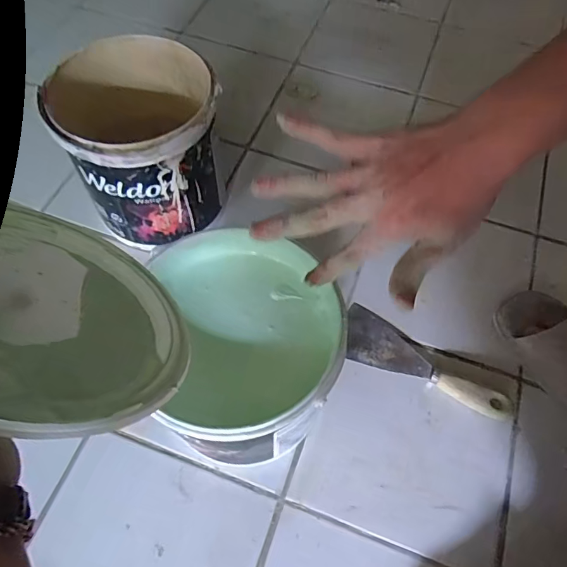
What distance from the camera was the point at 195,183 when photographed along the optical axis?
52.9 cm

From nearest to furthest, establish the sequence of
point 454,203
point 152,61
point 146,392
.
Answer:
point 146,392, point 454,203, point 152,61

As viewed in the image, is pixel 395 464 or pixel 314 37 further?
pixel 314 37

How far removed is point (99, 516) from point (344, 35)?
2.756 feet

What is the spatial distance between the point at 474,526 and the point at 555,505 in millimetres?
92

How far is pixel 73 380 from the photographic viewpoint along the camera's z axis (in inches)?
8.77

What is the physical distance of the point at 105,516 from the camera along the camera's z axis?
444mm

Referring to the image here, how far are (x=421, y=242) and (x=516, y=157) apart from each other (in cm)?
7.6

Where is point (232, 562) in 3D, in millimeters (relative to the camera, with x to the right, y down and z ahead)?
(-49, 270, 444)

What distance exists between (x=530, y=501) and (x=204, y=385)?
1.184 feet

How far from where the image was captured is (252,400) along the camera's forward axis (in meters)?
0.39

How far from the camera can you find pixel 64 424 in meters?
0.20

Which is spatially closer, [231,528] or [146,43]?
[231,528]

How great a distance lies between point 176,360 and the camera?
27.4cm

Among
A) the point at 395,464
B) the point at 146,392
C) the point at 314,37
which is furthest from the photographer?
the point at 314,37

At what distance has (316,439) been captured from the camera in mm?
489

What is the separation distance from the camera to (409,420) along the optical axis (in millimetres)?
508

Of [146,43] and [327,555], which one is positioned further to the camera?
[146,43]

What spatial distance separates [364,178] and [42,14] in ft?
6.81

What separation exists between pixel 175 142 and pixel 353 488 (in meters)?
0.39

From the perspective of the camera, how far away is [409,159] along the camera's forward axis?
0.977ft

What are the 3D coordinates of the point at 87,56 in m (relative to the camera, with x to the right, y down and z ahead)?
(-0.225, -0.261, 0.527)

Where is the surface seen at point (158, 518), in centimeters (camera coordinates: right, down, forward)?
(-12.3, 23.2, 45.2)
